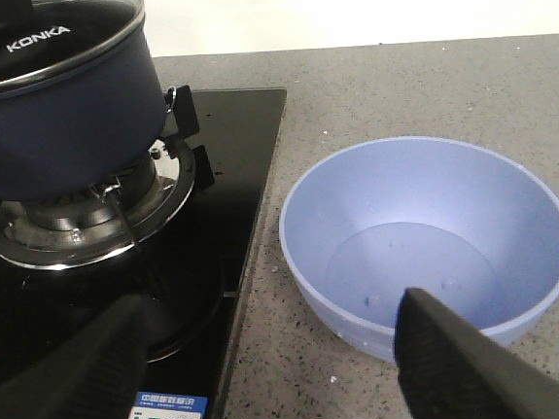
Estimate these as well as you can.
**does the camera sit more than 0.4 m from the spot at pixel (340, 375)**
no

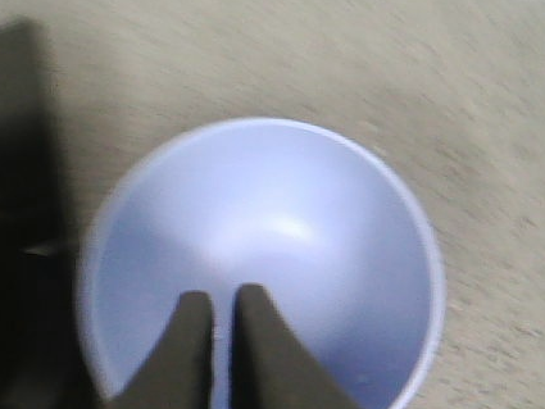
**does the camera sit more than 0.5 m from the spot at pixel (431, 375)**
no

